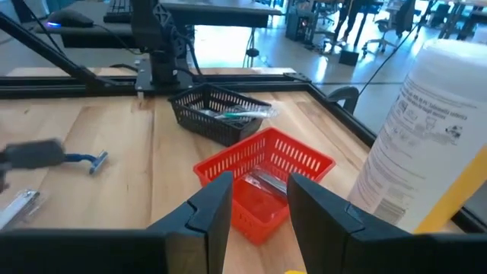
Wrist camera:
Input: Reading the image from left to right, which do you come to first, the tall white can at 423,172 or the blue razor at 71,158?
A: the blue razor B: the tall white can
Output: A
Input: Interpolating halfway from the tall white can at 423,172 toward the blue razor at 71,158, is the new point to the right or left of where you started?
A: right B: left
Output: B
